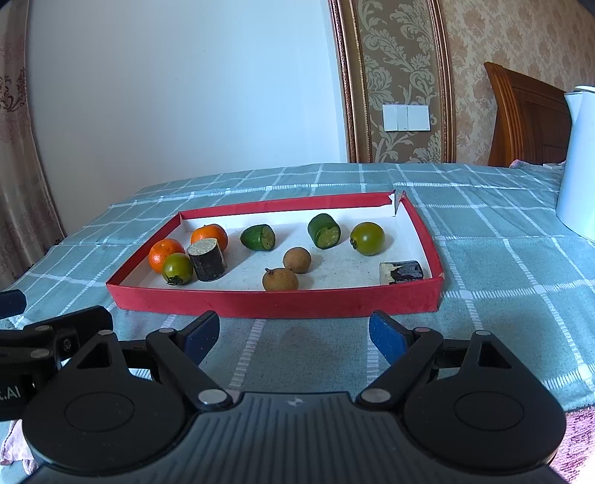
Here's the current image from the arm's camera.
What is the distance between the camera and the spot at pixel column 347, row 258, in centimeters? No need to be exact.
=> The depth is 29 centimeters.
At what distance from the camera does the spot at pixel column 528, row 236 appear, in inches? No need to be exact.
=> It's 11 inches away.
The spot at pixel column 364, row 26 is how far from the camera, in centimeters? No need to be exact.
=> Roughly 64 centimeters from the viewpoint.
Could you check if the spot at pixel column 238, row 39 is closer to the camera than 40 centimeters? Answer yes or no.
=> no
